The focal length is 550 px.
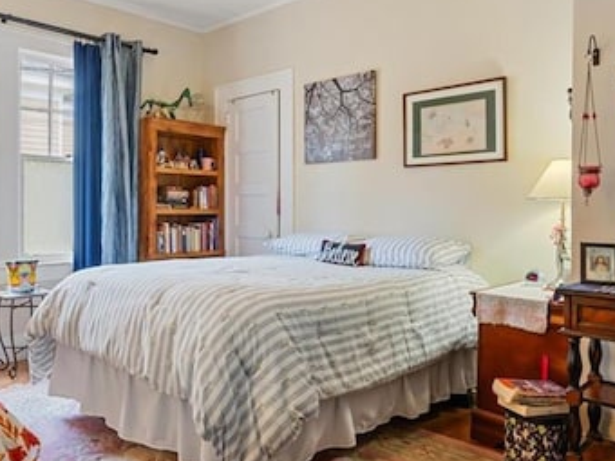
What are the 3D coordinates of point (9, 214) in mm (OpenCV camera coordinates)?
(-2255, -123, 3907)

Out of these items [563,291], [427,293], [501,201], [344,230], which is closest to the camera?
[563,291]

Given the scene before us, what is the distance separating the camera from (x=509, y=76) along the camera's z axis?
11.6 ft

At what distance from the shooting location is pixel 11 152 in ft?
12.8

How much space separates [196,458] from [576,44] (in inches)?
93.4

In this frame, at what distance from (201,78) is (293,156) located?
4.71 ft

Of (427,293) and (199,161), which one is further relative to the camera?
(199,161)

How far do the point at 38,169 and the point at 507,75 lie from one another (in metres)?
3.43

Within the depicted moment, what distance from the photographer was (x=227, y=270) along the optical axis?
302 cm

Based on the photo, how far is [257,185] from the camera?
493 centimetres

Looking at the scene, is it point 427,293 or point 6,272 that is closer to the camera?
point 427,293

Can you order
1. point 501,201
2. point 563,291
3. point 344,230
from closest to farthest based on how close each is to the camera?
1. point 563,291
2. point 501,201
3. point 344,230

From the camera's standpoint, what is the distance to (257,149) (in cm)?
492

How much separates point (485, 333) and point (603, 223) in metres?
0.78

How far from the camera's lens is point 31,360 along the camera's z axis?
2904 mm

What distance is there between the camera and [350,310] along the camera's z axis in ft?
8.37

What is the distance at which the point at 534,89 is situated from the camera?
11.3 ft

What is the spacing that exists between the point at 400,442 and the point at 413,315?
618 millimetres

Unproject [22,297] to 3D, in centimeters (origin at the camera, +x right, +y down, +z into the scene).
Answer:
(-193, 45, 352)

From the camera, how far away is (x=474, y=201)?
12.1 ft

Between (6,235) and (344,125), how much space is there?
106 inches

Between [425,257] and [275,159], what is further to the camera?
[275,159]

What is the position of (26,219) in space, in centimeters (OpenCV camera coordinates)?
(-221, -8, 407)
